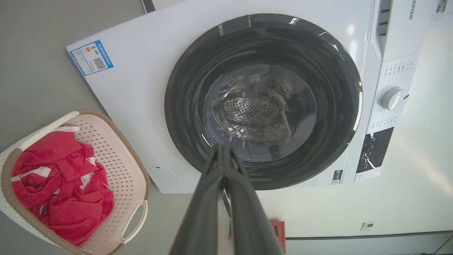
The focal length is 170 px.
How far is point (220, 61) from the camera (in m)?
0.405
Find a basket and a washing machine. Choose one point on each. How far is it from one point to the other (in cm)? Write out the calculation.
Basket: pixel (99, 134), depth ≈ 44.9 cm
Washing machine: pixel (276, 77), depth ≈ 43.9 cm
Difference in the image plane ≈ 48.2 cm
Depth difference = 44.9 - 43.9 = 1.0 cm
Straight-line distance = sqrt(difference in the image plane^2 + depth difference^2) = sqrt(48.2^2 + 1.0^2) = 48.2 cm
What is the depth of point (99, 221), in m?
0.442
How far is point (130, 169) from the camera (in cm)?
51.3
